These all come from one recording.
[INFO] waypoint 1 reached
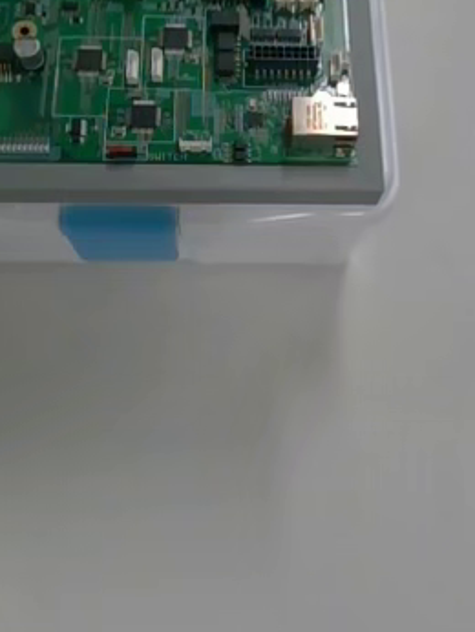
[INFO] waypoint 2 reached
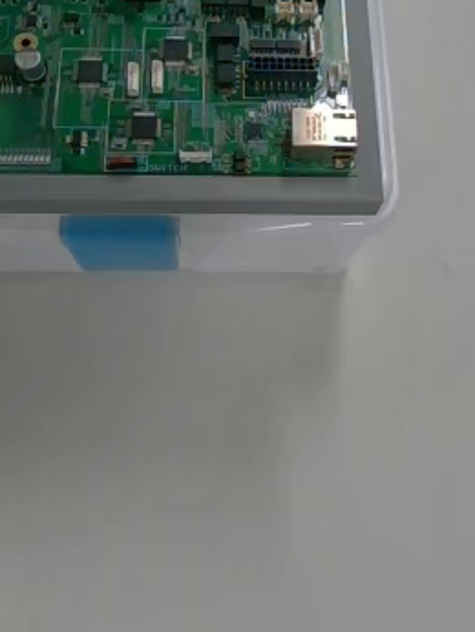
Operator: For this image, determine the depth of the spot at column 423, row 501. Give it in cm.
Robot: 38.0 centimeters.
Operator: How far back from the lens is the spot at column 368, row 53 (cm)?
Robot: 28.1 centimeters.
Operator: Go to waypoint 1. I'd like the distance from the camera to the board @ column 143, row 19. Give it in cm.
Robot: 28.4 centimeters.
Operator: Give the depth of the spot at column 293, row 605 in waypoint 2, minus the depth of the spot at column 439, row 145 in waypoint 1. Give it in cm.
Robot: -5.8 centimeters.
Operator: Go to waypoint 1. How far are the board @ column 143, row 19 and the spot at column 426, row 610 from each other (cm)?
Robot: 30.9 centimeters.
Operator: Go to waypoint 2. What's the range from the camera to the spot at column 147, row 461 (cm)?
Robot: 38.6 centimeters.
